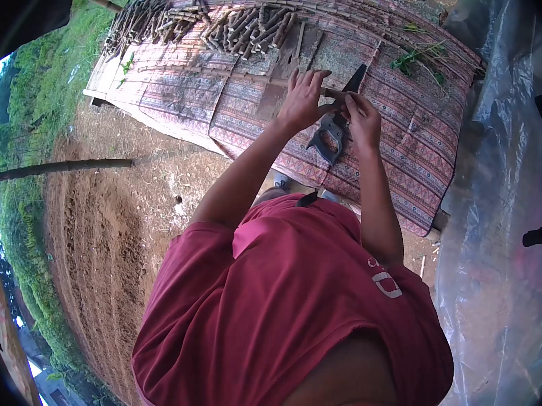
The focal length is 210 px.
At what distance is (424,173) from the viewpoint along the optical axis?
1.793 ft

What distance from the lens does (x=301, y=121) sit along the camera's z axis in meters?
0.377

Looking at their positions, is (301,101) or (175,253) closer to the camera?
(175,253)

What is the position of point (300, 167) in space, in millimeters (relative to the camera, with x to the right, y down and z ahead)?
(94, -114, 658)

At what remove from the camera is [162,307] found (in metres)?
0.194

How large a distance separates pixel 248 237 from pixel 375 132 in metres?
0.346

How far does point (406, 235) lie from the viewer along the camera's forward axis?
1.207 m

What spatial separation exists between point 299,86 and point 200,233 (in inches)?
13.21

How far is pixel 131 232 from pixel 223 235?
205.4 centimetres

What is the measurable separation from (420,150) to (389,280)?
0.515m

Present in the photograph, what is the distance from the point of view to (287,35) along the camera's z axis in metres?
0.561

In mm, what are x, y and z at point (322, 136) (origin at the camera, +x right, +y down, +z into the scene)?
(160, -207, 615)

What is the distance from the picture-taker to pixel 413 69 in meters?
0.487

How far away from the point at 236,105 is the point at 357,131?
0.476m

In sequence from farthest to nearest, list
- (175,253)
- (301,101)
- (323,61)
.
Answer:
1. (323,61)
2. (301,101)
3. (175,253)

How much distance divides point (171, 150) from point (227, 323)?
172.7 cm

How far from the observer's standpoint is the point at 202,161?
153.2 centimetres

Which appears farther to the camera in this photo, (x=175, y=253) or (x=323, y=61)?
(x=323, y=61)

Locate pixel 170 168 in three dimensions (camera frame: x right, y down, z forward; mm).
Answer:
(-862, -300, 1619)

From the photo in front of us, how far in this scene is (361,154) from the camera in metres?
0.385

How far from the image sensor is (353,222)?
478 mm

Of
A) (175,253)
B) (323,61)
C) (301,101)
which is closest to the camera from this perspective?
(175,253)
